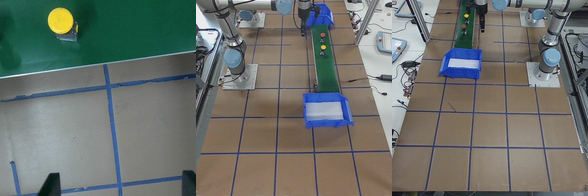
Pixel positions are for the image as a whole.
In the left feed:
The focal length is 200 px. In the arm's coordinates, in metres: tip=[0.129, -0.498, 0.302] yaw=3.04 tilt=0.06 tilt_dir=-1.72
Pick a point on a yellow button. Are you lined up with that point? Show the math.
Yellow button: at (61, 20)
Spot straight below the gripper: (110, 121)
Gap right in the image ~ -0.079 m
Gap up in the image ~ 0.184 m
Image right, in the arm's axes = (cos(yaw), sin(yaw)) = (cos(3.04), sin(3.04)) = (-0.995, 0.101)
Image up, in the arm's axes = (-sin(yaw), cos(yaw)) = (-0.101, -0.995)
Move = gap right * image right + gap up * image up = -0.079 * (-0.995, 0.101) + 0.184 * (-0.101, -0.995) = (0.060, -0.191) m
Goal = tip + move = (0.129, -0.498) + (0.060, -0.191) = (0.189, -0.689) m
Distance to move = sqrt(0.060**2 + (-0.191)**2) = 0.200 m
Lined up (within 0.02 m)? 0.200 >= 0.02, so no
